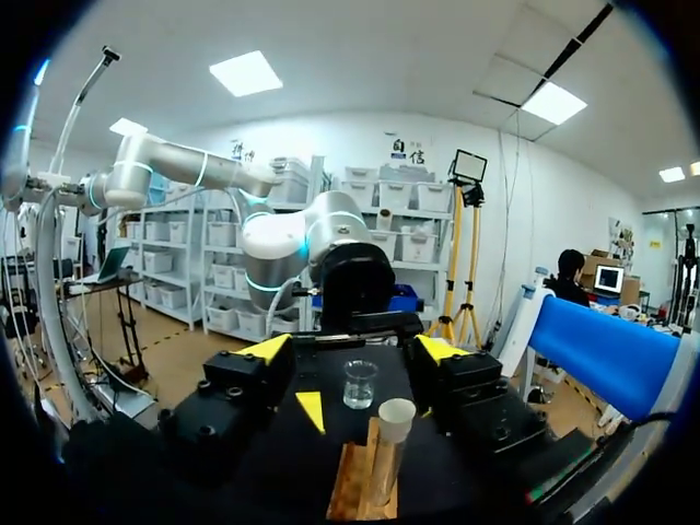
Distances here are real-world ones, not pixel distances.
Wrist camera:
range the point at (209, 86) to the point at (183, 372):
107.3in
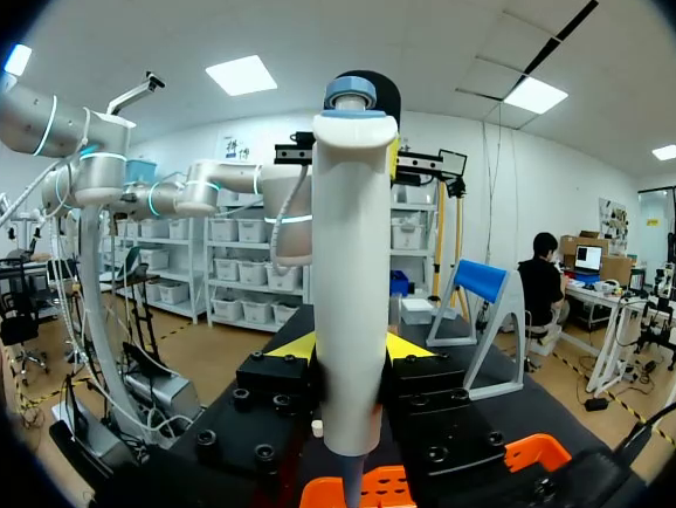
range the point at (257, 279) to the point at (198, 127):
99.7in
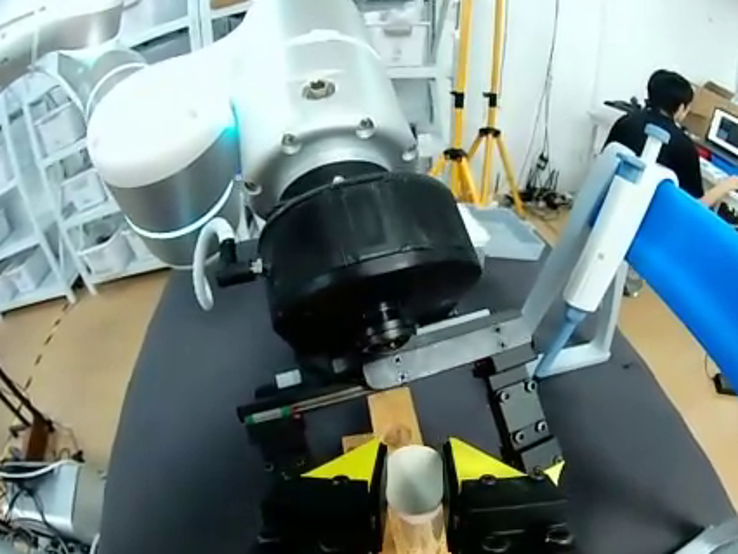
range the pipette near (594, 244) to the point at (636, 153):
57.8in
